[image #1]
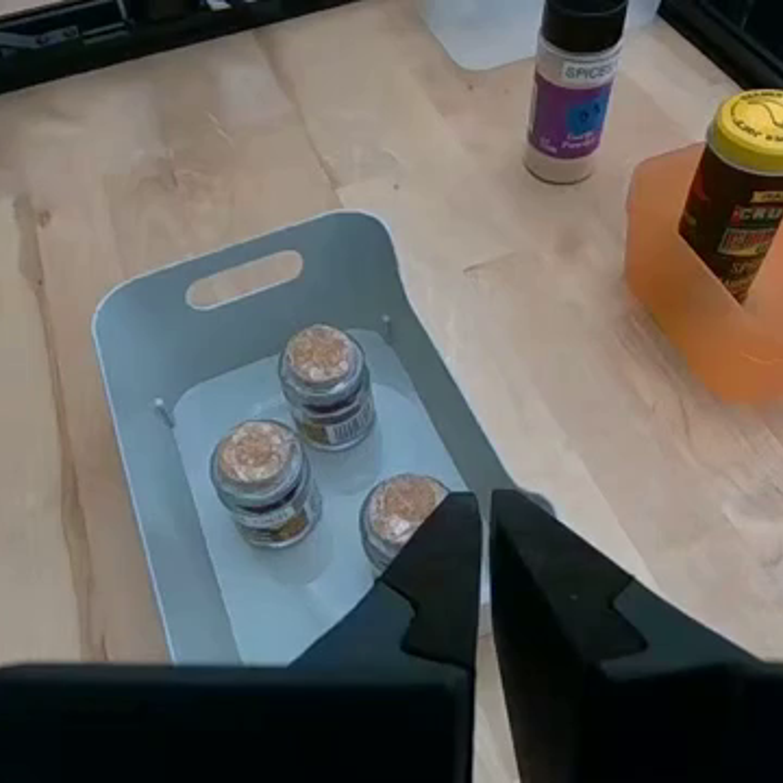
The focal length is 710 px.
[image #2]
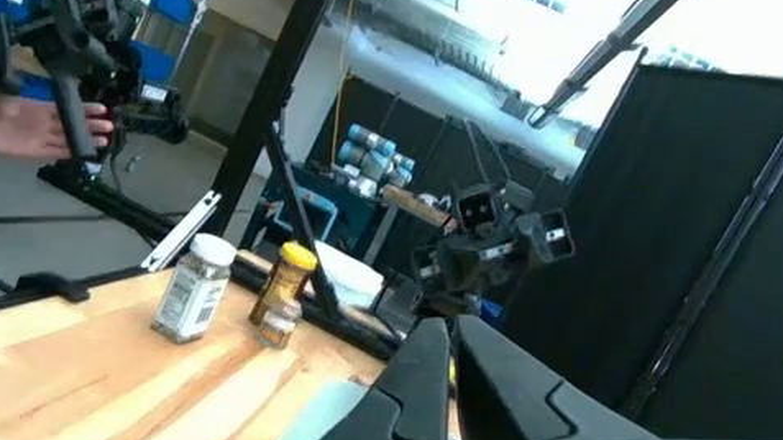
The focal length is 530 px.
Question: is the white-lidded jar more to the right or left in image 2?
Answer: left

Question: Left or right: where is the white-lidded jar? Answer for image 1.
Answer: left

